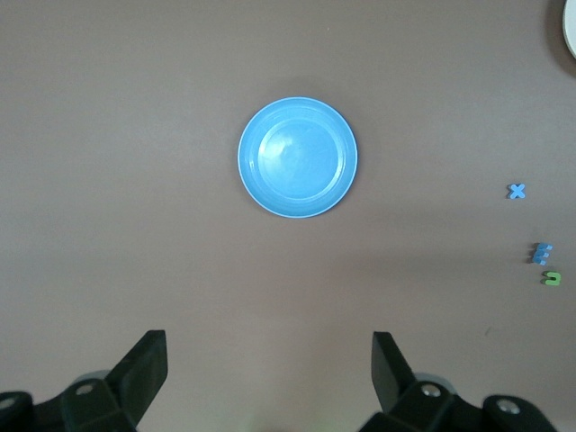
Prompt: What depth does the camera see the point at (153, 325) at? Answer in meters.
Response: 0.665m

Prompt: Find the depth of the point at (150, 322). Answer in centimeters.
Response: 66.5cm

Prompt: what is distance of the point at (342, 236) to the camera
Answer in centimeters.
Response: 62.0cm

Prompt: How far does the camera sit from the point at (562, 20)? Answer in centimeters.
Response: 54.5cm

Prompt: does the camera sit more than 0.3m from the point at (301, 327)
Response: Yes

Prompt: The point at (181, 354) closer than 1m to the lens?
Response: Yes

